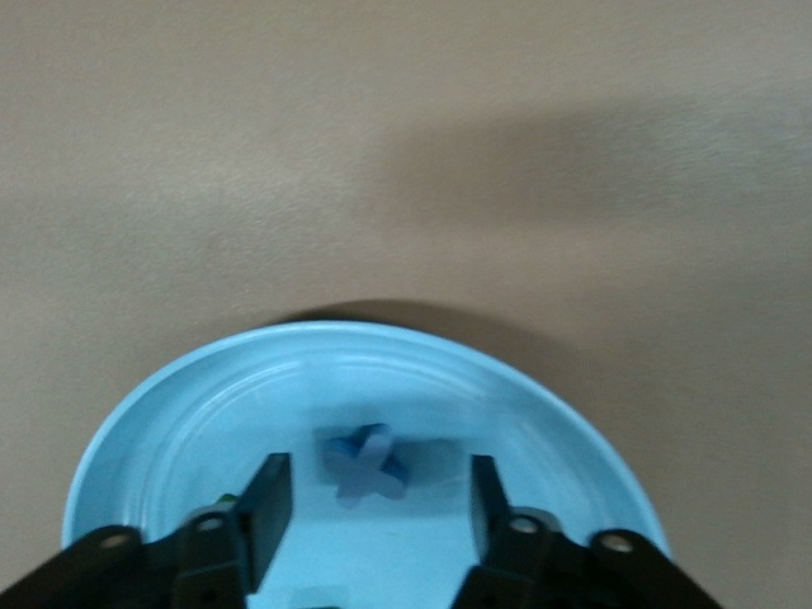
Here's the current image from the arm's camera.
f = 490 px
Depth of the blue plate @ (288, 387) from the viewer?
(A) 30 cm (B) 5 cm (C) 9 cm (D) 16 cm
(D)
In the wrist view, how should the gripper be shifted to sit in line with the blue plate @ (288, 387)?
(A) right: 3 cm and up: 4 cm (B) left: 3 cm and down: 4 cm (C) right: 3 cm and down: 4 cm (D) left: 3 cm and up: 4 cm
(D)
